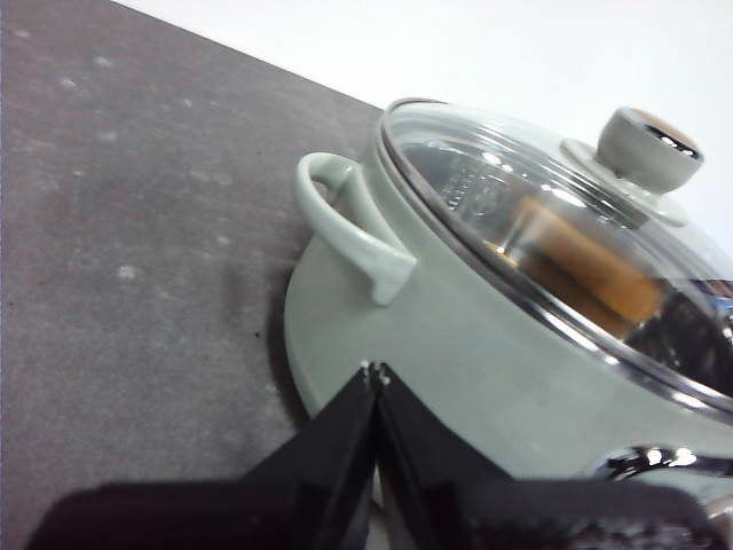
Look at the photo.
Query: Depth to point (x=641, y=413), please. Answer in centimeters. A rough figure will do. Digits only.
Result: 17
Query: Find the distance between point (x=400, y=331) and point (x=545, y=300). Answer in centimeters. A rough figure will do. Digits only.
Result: 6
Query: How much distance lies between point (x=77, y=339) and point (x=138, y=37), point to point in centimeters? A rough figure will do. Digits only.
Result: 44
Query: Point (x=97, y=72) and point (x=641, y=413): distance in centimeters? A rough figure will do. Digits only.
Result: 49
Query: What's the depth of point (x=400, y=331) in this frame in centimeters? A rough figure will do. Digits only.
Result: 20
